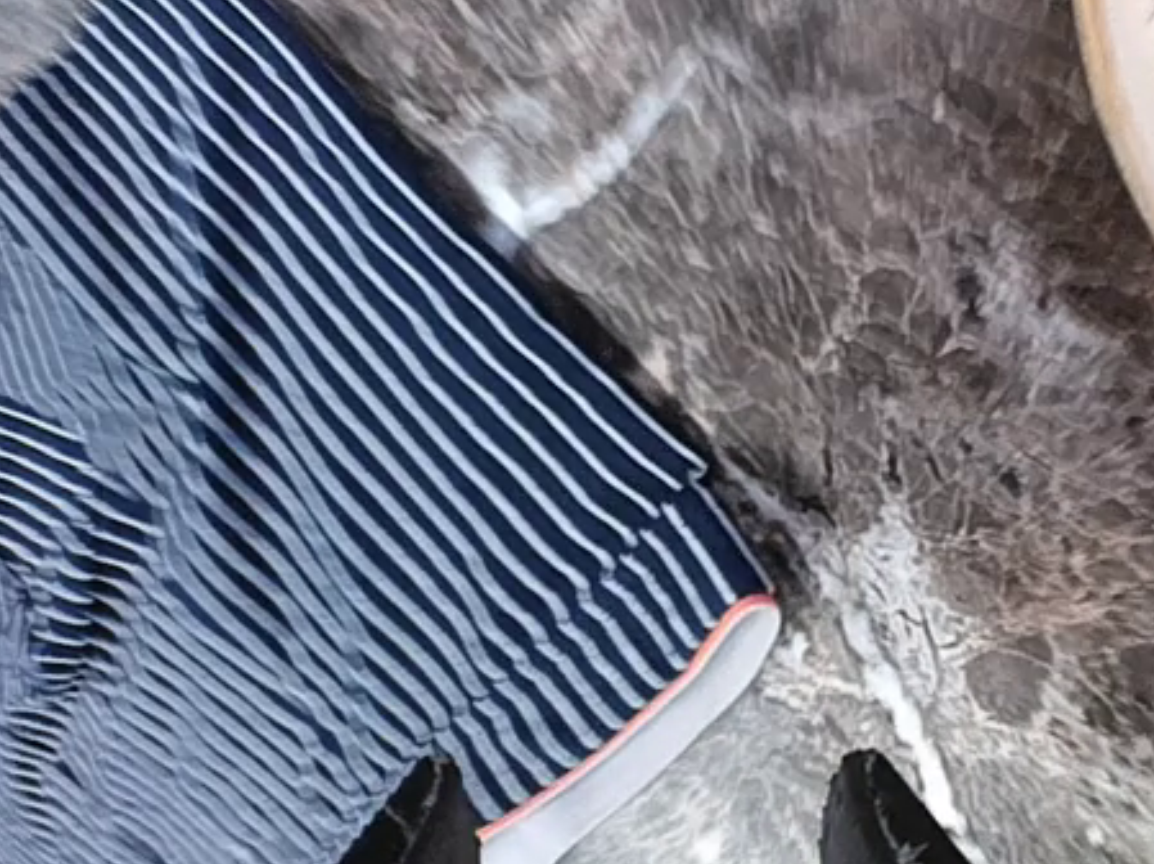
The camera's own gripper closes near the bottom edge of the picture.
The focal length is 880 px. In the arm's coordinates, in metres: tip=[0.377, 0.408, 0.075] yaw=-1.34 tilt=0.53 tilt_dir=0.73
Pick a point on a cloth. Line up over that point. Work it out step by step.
Cloth: at (260, 502)
Going straight down, the gripper lands at: (742, 678)
Gap right in the image ≈ -0.108 m
Gap up in the image ≈ 0.029 m
Image right, in the arm's axes = (cos(yaw), sin(yaw)) = (cos(-1.34), sin(-1.34)) = (0.229, -0.973)
Image up, in the arm's axes = (-sin(yaw), cos(yaw)) = (0.973, 0.229)
Move = gap right × image right + gap up × image up = -0.108 × (0.229, -0.973) + 0.029 × (0.973, 0.229) = (0.003, 0.112) m
New position = tip + move = (0.377, 0.408) + (0.003, 0.112) = (0.380, 0.520) m
Length of the move = √(0.003² + 0.112²) = 0.112 m
Already lined up (within 0.02 m)? 0.112 ≥ 0.02, so no
